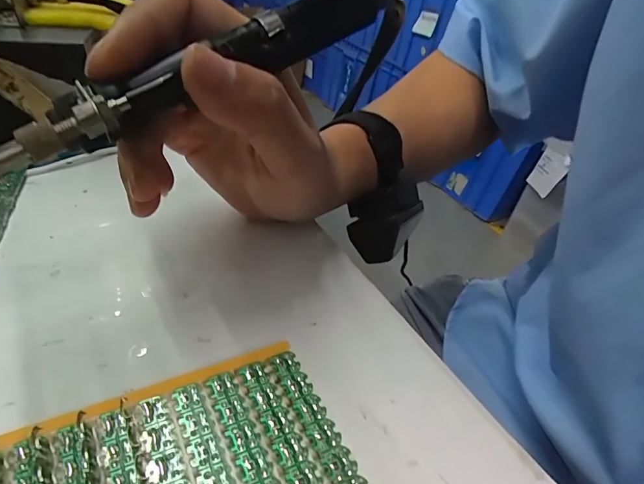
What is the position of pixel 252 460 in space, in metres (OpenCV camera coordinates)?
(-0.024, 0.075, 0.128)

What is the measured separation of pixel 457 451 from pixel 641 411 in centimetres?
10.4

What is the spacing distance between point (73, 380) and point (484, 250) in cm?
190.9

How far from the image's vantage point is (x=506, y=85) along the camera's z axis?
0.948 feet

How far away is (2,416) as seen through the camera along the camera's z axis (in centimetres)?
12.5

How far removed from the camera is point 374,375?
6.56 inches

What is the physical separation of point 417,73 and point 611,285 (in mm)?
198

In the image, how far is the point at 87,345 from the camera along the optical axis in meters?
0.154

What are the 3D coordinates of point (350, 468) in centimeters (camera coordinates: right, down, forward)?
(0.9, 7.8, 13.3)

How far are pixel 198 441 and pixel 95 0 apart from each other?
0.298m

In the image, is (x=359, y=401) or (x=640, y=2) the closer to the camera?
(x=359, y=401)

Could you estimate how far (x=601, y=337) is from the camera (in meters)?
0.213

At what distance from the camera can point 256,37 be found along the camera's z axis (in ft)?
0.492

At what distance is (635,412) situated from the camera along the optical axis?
0.651 feet

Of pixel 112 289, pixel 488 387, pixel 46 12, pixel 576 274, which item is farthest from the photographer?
pixel 488 387

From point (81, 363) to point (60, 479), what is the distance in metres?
0.048

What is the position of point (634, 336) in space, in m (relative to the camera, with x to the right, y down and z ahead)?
(0.141, 0.045, 0.201)

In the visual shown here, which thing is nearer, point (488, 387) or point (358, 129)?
point (358, 129)

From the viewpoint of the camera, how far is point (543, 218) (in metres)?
1.847

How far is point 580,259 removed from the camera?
0.221 meters

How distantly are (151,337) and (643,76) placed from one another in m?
0.239

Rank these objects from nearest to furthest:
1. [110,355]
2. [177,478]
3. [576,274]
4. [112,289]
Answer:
[177,478] → [110,355] → [112,289] → [576,274]
